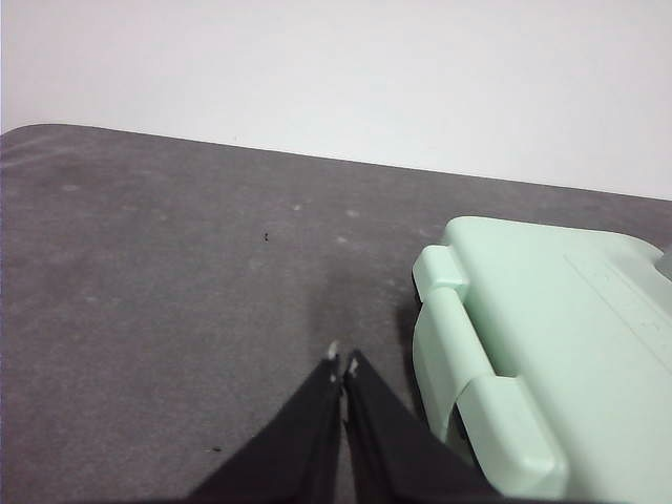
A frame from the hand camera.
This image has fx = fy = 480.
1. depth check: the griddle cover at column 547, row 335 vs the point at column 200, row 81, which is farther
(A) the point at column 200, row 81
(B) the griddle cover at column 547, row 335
A
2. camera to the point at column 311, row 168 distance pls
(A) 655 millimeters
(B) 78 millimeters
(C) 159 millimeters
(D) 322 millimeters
A
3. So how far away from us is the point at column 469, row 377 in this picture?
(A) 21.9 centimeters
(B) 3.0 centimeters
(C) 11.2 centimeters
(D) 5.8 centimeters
A
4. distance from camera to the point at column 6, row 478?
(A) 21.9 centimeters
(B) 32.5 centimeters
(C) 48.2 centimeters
A
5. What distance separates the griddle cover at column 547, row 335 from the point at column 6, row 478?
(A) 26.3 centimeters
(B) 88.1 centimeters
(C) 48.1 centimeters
A
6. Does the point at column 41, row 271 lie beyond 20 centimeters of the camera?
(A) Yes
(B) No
A
